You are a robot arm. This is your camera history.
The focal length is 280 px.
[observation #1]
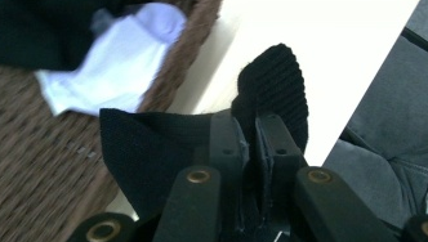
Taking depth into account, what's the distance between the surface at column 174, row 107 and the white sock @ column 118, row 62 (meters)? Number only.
0.075
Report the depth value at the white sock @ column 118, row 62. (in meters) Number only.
0.242
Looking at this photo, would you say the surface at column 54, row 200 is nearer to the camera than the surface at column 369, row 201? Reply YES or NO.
YES.
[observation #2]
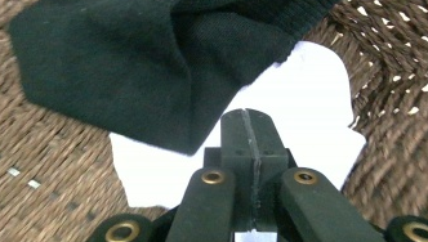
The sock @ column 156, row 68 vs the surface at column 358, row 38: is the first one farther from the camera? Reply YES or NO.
NO.
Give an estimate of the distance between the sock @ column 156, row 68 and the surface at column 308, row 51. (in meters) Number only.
0.101
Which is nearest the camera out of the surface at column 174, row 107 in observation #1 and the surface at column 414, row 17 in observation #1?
surface at column 174, row 107 in observation #1
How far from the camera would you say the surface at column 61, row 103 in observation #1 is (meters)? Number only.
0.251
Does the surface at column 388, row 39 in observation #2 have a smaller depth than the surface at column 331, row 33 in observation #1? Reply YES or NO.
YES.
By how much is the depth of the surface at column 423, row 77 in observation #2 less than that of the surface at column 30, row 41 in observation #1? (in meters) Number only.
0.079
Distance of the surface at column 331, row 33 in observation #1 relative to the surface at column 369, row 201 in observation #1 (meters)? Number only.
0.266
